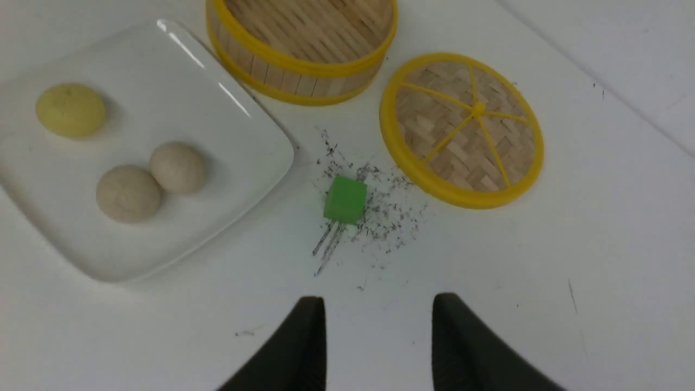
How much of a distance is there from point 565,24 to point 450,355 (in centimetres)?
77.8

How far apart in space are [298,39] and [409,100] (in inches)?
5.99

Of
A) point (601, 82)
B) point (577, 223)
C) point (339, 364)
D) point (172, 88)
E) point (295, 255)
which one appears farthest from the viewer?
point (601, 82)

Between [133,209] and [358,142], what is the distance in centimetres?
26.1

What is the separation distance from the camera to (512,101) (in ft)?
2.16

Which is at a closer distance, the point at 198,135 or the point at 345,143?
the point at 198,135

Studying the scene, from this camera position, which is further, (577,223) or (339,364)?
(577,223)

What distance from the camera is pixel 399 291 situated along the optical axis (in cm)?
51.6

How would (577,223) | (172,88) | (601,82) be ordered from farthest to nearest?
1. (601,82)
2. (577,223)
3. (172,88)

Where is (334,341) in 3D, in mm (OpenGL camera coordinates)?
(-23, -132, -473)

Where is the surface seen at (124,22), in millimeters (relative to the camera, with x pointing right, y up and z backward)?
(-267, 208, -566)

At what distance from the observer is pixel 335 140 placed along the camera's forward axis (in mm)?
580

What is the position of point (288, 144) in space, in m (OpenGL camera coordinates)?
(-0.075, 0.065, -0.526)

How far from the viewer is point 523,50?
0.76 meters

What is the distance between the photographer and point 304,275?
495mm

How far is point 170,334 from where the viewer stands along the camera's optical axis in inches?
17.09

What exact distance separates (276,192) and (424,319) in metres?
0.20

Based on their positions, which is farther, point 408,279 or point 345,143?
point 345,143

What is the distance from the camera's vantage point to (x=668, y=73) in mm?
706

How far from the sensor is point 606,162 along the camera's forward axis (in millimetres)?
696

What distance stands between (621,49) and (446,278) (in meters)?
0.46

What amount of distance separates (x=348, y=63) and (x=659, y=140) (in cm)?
51.7

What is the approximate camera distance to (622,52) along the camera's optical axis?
0.73m
